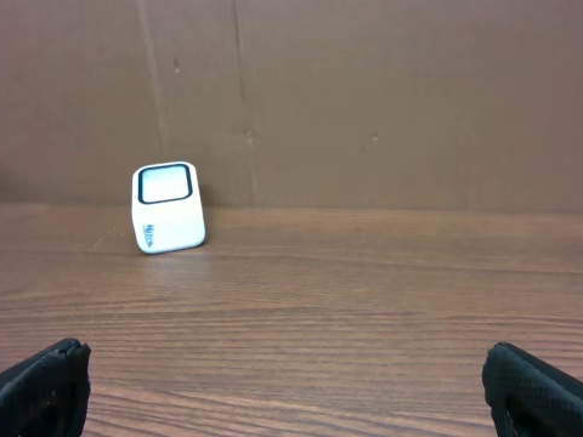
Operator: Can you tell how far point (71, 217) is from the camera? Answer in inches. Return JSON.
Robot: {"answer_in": 26.2}
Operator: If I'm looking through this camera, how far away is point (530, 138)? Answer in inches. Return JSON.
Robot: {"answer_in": 21.4}
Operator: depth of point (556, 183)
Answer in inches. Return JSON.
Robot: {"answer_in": 22.1}
